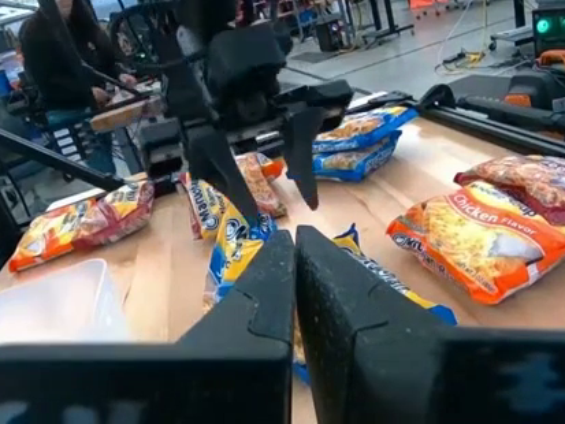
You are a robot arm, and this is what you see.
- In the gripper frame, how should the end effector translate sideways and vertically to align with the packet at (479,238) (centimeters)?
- Right by 16.0 cm, then down by 10.0 cm.
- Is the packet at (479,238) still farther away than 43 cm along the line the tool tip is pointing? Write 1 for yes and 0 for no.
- 0
